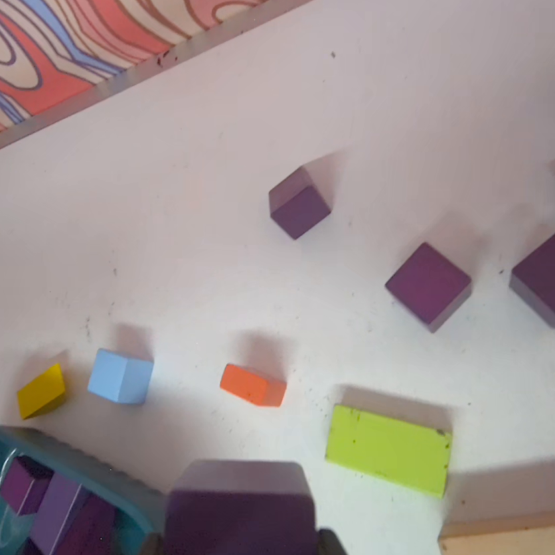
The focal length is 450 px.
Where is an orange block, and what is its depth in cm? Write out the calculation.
Position in the image: (243, 382)
Opposite edges: (222, 375), (283, 398)
Apparent span = sqrt((283 - 222)^2 + (398 - 375)^2) = 65 px
Physical span: about 4.0 cm
Distance = focal length * physical span / apparent span = 450 * 4.0 / 65 = 27.7 cm
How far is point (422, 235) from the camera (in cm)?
26.4
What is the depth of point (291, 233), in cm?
29.3
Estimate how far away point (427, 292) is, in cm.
22.8
